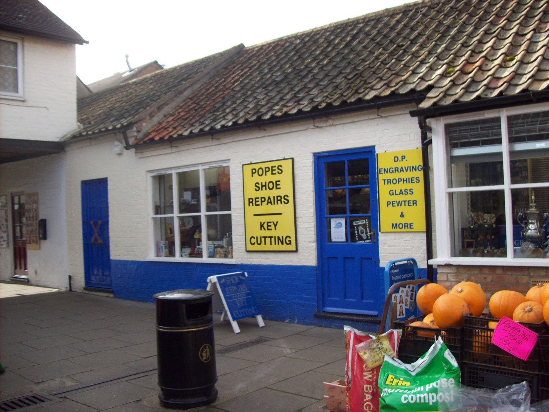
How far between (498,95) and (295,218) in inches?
137

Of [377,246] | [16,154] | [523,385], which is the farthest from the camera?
[16,154]

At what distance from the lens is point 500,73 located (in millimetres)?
6511

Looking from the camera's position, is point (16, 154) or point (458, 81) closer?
point (458, 81)

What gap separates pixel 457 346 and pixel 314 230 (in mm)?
4362

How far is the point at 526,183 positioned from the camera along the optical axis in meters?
6.17

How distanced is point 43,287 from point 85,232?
249 cm

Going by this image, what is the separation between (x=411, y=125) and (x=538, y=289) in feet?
11.2

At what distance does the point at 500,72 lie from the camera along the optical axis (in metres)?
6.53

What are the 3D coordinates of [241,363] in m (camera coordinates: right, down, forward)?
(-0.40, 1.89, 6.46)

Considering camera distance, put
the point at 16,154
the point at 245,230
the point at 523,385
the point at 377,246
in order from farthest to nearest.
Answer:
1. the point at 16,154
2. the point at 245,230
3. the point at 377,246
4. the point at 523,385

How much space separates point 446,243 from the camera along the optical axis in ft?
21.7

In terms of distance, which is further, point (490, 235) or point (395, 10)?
point (395, 10)

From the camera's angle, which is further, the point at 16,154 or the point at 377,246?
the point at 16,154

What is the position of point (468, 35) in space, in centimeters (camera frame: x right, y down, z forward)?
(285, -250, 790)

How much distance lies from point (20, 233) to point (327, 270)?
34.0 ft

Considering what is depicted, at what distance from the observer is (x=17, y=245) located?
15.1 meters

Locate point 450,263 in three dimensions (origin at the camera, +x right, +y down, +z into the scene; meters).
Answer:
(2.14, 0.70, 6.53)

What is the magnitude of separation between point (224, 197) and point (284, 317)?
2.39 m

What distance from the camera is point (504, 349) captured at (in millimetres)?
3607

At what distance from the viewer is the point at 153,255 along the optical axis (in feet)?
35.8

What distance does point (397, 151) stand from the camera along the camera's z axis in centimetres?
726

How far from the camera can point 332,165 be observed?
8109mm
